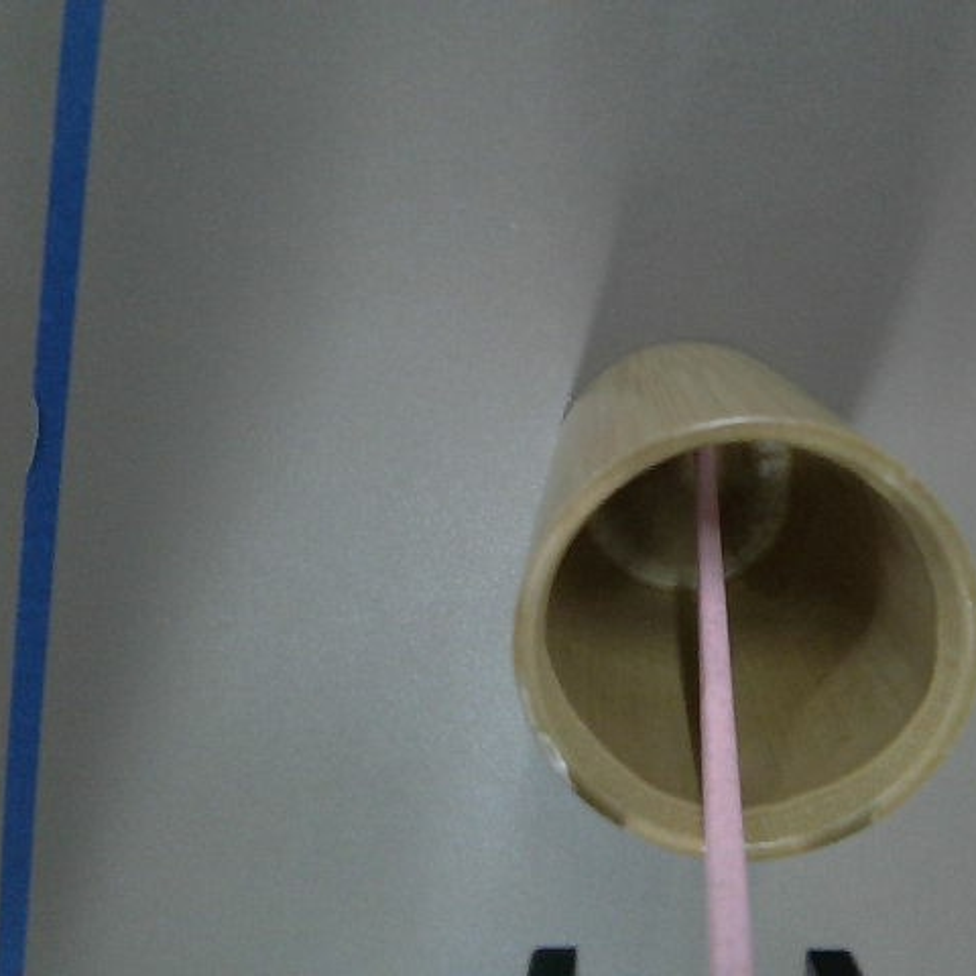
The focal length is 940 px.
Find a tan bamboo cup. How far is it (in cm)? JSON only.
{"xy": [852, 580], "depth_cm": 21.7}
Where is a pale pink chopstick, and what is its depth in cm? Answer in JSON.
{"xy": [722, 798], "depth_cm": 15.8}
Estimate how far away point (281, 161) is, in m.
0.258
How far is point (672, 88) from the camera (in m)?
0.255
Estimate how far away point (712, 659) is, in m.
0.184
